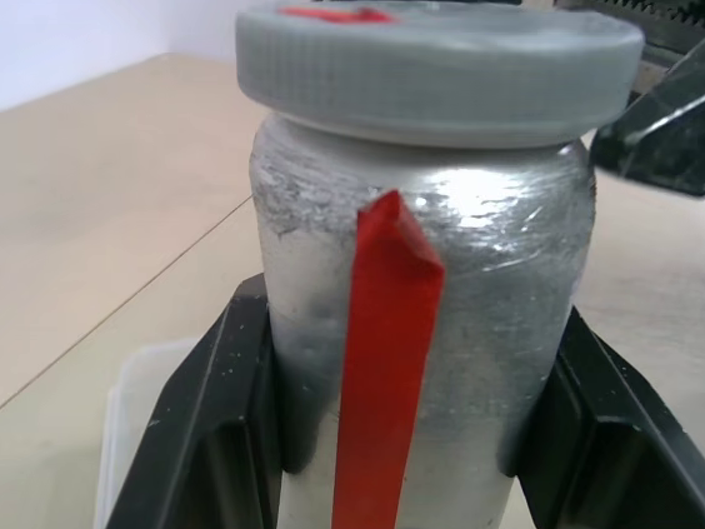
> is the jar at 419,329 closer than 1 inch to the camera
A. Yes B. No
B
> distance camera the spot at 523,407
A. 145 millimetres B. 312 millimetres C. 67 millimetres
C
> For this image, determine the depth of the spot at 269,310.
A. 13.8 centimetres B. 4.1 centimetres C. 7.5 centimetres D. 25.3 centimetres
C
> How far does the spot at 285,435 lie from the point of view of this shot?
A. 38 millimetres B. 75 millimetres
B
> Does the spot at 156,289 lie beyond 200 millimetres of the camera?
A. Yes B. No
A
